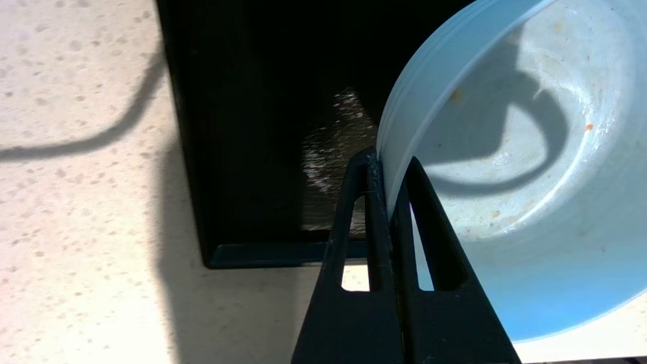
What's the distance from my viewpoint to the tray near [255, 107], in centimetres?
18.9 cm
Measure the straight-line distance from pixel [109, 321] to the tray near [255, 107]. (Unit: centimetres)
17.0 cm
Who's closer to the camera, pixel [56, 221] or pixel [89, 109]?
pixel [89, 109]
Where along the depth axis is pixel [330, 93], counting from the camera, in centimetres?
18.8 cm
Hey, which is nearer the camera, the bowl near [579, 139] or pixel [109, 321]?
the bowl near [579, 139]
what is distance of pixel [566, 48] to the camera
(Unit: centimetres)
15.2 cm
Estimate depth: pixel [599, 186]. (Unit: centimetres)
17.5 cm
